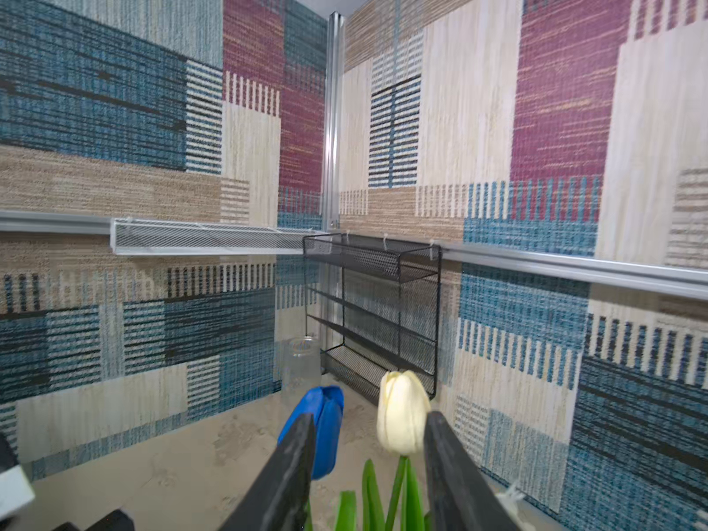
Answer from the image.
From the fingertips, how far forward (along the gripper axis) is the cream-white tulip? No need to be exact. 6 cm
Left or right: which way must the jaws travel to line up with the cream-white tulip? Right
